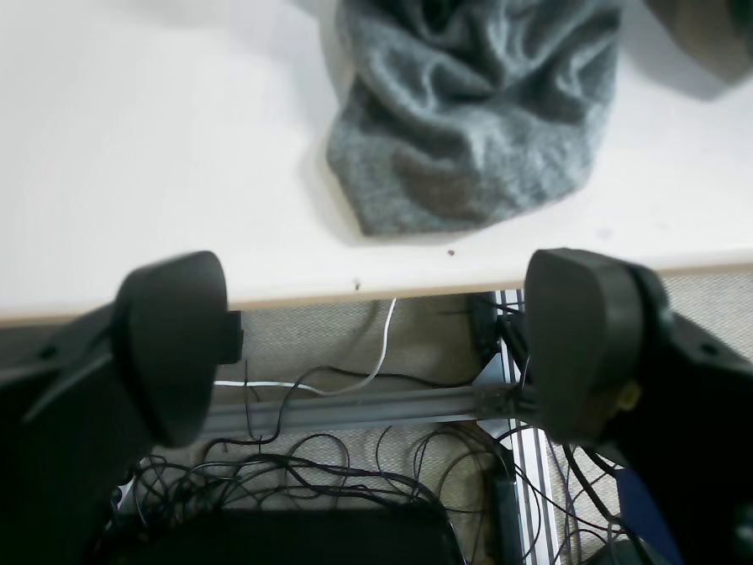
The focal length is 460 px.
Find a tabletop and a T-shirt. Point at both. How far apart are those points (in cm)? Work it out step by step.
Tabletop: pixel (51, 169), depth ≈ 17.4 cm
T-shirt: pixel (471, 127), depth ≈ 13.8 cm
Difference in the image plane ≈ 15.4 cm
Depth difference = 17.4 - 13.8 = 3.6 cm
Distance = √(difference in the image plane² + depth difference²) = √(15.4² + 3.6²) = 15.8 cm
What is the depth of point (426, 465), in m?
0.890
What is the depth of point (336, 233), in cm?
16.1
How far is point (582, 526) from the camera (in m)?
0.831
